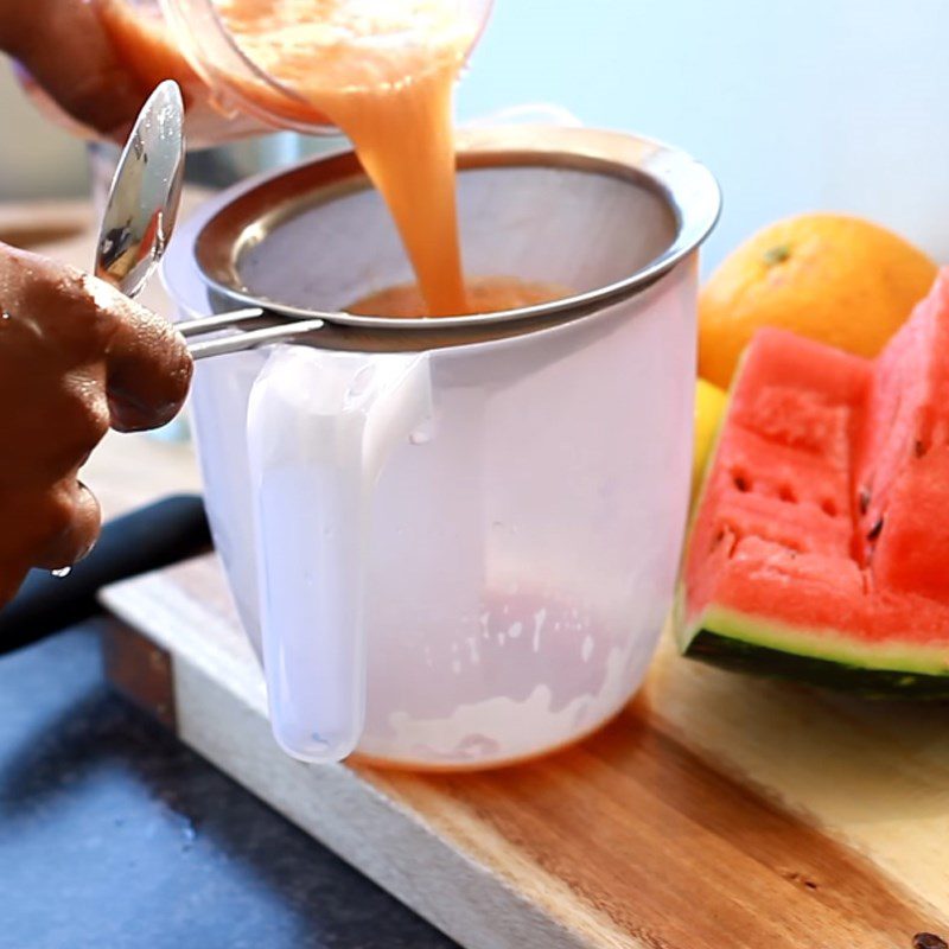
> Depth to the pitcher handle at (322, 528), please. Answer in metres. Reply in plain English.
Relative to the camera, the pitcher handle at (322, 528) sits at a depth of 0.512m.
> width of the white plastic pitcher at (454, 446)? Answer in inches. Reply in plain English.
Edge to edge, the white plastic pitcher at (454, 446) spans 5.1in.
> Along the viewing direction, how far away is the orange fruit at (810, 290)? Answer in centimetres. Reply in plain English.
The orange fruit at (810, 290) lies at roughly 73.0cm from the camera.
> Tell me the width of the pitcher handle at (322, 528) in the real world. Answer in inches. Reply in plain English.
The span of the pitcher handle at (322, 528) from edge to edge is 1.0in.
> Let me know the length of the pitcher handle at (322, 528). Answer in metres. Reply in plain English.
The estimate for the length of the pitcher handle at (322, 528) is 0.094m.
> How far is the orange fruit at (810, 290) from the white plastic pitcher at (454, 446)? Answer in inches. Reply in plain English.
The real-world distance between the orange fruit at (810, 290) and the white plastic pitcher at (454, 446) is approximately 8.5in.
